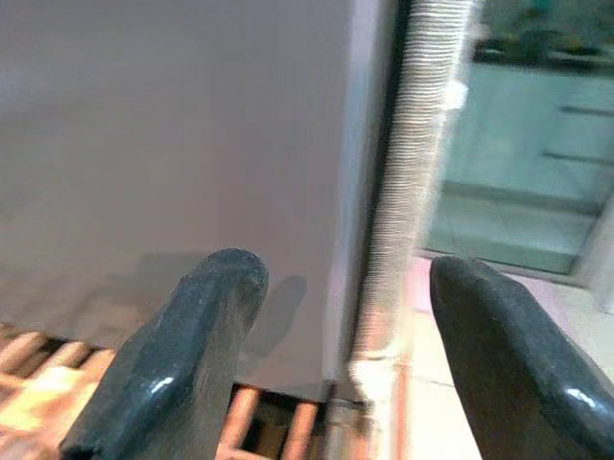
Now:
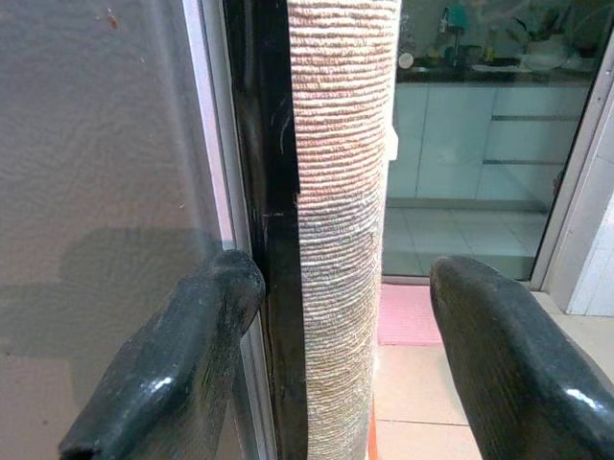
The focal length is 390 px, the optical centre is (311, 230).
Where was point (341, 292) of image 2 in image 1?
moved
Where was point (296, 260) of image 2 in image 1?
moved
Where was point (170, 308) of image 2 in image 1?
on the gripper
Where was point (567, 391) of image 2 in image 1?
on the gripper
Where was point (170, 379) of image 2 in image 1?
on the gripper
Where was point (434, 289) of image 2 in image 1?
on the gripper
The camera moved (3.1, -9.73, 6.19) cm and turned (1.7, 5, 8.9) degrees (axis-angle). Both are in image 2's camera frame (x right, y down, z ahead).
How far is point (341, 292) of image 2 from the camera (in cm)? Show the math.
In image 1: it moved, so can't triangulate
Depth ≈ 10.8 cm
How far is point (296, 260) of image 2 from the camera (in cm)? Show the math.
In image 1: it moved, so can't triangulate
Depth ≈ 9.7 cm
